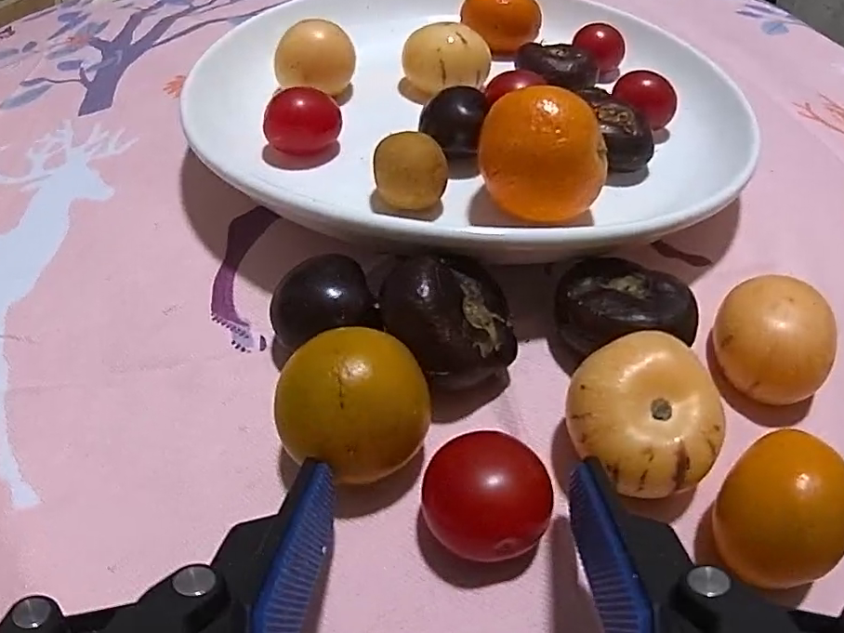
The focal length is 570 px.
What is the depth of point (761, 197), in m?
0.234
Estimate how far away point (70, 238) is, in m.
0.199
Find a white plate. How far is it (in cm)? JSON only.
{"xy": [233, 126], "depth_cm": 22.2}
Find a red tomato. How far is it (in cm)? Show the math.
Position in the image: (486, 496)
Opposite edges: (487, 429), (487, 563)
Span in the image = 563 - 429 = 134 px
Actual span ≈ 3.0 cm
Depth = focal length · actual span / span in the image = 570 · 3.0 / 134 = 12.8 cm
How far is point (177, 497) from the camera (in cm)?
13.3
